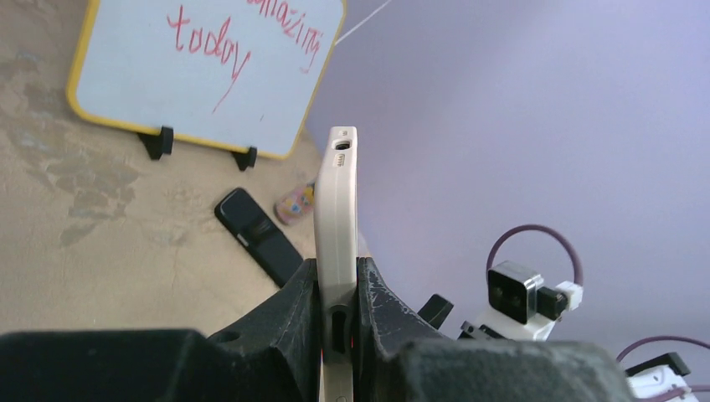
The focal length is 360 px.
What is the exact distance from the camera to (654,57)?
2.027 feet

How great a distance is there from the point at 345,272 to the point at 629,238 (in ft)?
2.37

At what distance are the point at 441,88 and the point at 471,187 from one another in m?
0.22

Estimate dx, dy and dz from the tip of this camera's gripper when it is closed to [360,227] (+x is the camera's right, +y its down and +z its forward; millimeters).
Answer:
(8, 28, 692)

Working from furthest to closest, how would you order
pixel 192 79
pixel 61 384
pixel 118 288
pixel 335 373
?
pixel 192 79
pixel 118 288
pixel 335 373
pixel 61 384

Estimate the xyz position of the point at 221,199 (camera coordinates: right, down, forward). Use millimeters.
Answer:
(-182, -6, 470)

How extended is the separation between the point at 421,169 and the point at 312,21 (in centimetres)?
37.9

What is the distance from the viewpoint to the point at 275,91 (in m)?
0.53

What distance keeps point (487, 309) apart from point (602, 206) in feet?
1.54

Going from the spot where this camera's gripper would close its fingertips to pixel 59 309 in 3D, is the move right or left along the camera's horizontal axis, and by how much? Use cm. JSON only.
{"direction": "left", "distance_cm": 21.3}

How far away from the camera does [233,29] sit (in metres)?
0.42

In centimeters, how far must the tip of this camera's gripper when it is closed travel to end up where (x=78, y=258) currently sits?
26.3

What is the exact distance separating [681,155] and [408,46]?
1.792 feet

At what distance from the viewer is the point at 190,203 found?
1.381 feet

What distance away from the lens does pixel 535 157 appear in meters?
0.70

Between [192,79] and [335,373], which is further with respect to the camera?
[192,79]

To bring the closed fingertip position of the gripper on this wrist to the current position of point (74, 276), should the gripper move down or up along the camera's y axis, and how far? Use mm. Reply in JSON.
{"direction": "down", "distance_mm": 32}

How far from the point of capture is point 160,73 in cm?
37.3

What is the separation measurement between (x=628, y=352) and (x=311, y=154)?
721 millimetres

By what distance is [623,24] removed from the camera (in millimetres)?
633

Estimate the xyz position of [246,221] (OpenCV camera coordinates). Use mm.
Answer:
(-150, 23, 476)

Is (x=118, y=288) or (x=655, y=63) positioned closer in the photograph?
(x=118, y=288)

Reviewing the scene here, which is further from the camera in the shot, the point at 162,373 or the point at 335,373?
the point at 335,373

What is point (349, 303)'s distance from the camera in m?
0.11

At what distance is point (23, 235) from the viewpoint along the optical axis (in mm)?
265

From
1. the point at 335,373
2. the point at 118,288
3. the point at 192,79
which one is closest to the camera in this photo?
the point at 335,373

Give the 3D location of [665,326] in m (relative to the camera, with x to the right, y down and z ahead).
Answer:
(0.539, 0.215, 0.630)
